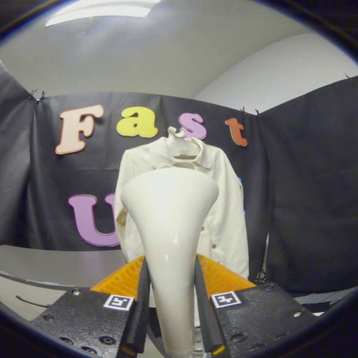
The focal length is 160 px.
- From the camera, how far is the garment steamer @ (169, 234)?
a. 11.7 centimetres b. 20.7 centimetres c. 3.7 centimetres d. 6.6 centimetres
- a.
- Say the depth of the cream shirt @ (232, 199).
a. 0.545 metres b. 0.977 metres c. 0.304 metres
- a.
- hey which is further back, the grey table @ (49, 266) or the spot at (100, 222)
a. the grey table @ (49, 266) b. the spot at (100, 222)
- b.
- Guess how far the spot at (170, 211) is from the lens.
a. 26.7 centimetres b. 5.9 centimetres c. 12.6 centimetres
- c.
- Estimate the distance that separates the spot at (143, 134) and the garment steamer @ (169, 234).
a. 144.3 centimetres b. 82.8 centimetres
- b.
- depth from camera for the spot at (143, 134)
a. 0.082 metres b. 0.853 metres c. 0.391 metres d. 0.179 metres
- b.
